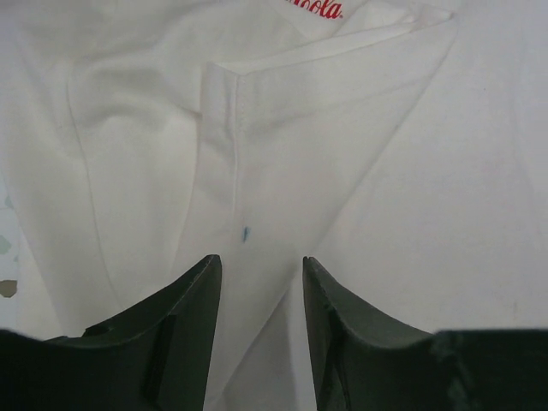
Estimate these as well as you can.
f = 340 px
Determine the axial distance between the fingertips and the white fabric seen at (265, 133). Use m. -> Moving straight along its axis, the tool tip reaches the level of the white fabric seen at (265, 133) after 0.073m.
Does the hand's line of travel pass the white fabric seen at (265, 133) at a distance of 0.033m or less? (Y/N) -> Y
